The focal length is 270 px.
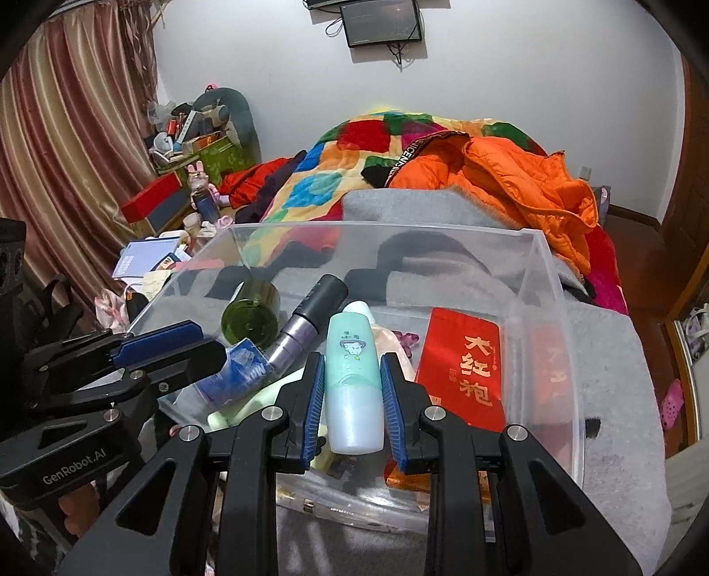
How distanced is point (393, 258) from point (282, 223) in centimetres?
9.2

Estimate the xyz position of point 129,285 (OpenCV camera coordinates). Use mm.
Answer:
(-692, -28, 660)

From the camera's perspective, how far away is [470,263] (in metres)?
0.170

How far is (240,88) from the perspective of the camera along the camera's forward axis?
51.98 inches

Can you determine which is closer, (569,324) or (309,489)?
(569,324)

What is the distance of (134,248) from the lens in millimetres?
746

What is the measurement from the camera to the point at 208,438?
2.67 inches

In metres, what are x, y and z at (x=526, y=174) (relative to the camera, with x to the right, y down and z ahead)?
(0.271, -0.183, 0.324)

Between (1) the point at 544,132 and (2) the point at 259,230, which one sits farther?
(1) the point at 544,132

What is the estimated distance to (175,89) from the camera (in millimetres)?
1297

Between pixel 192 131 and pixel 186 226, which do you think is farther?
pixel 192 131

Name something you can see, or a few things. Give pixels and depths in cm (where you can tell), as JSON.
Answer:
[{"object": "clear plastic bin", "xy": [545, 266]}, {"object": "mint-green bottle", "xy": [355, 381], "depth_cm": 10.9}]

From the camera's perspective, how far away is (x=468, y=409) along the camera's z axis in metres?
0.123

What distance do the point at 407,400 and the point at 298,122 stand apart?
1.834 m

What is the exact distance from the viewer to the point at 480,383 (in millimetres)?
141

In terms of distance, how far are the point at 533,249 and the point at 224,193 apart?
125.4 centimetres

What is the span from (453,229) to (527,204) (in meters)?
0.245

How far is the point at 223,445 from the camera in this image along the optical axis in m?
0.065
